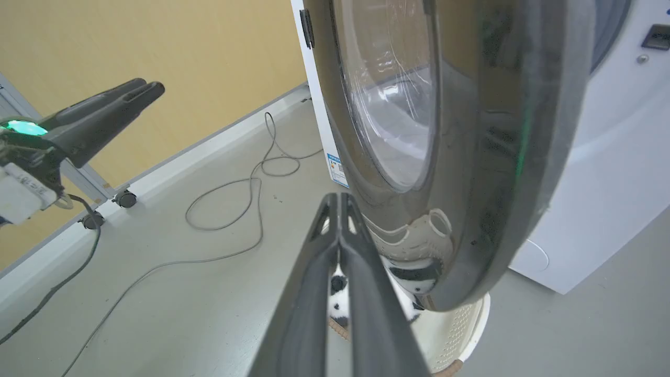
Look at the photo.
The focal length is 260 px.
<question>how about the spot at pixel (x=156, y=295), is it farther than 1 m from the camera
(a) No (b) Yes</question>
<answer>a</answer>
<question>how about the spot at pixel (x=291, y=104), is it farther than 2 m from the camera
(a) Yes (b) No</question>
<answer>b</answer>
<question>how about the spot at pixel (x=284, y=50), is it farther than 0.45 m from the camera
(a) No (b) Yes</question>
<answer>b</answer>
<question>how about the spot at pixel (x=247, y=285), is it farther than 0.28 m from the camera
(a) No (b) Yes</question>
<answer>b</answer>
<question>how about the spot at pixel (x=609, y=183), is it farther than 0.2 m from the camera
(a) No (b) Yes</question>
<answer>b</answer>
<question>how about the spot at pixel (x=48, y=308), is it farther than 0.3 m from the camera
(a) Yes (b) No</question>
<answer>a</answer>
